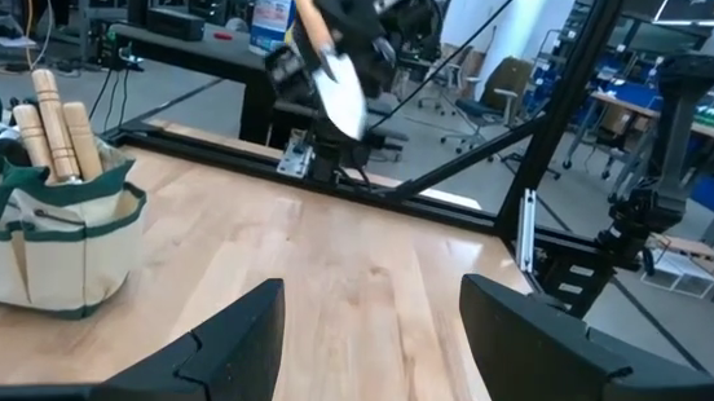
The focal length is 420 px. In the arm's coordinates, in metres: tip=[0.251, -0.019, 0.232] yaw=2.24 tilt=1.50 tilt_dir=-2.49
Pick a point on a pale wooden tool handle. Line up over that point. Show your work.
Pale wooden tool handle: at (75, 114)
Going straight down, the gripper lands: below the image
Offset right in the image ≈ -0.219 m
Offset up in the image ≈ 0.261 m
Image right, in the arm's axes = (cos(yaw), sin(yaw)) = (cos(2.24), sin(2.24)) = (-0.620, 0.784)
Image up, in the arm's axes = (-sin(yaw), cos(yaw)) = (-0.784, -0.620)
Move = offset right × image right + offset up × image up = -0.219 × (-0.620, 0.784) + 0.261 × (-0.784, -0.620) = (-0.069, -0.334) m
Goal = tip + move = (0.251, -0.019) + (-0.069, -0.334) = (0.182, -0.353) m
Length of the move = √((-0.069)² + (-0.334)²) = 0.341 m
Lined up already (within 0.02 m)? 0.341 ≥ 0.02, so no
